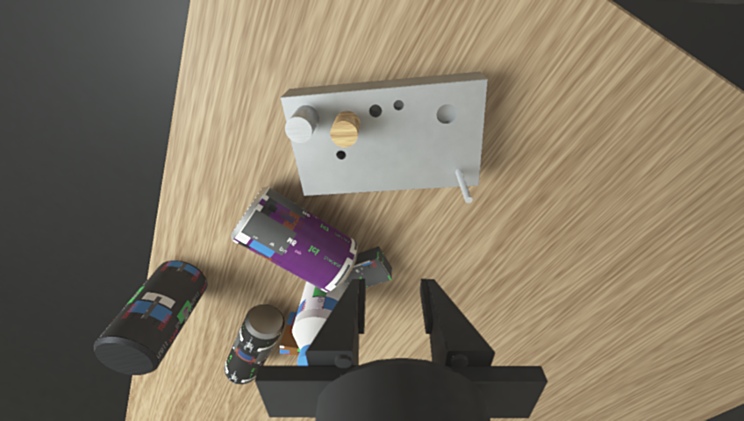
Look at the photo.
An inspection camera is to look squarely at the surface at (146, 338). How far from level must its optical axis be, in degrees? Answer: Approximately 0 deg.
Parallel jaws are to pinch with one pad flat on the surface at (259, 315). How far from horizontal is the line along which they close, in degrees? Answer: Approximately 0 deg.
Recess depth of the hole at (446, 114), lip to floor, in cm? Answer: Approximately 0.7 centimeters.
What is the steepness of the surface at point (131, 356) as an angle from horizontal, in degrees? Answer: Approximately 0 deg.
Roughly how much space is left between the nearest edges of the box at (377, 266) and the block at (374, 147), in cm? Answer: Approximately 9.2 centimeters.
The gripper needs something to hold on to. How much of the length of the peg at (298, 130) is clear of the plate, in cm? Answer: Approximately 3.2 centimeters.
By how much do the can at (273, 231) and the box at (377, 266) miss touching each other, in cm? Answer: Approximately 0.4 centimeters.
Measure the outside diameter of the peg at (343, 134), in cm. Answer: Approximately 2.2 centimeters.
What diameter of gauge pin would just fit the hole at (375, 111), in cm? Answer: Approximately 1.1 centimeters.
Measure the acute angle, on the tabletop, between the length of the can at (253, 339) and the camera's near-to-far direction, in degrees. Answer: Approximately 22 deg.
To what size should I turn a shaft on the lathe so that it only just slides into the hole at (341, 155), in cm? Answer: Approximately 0.9 centimeters.
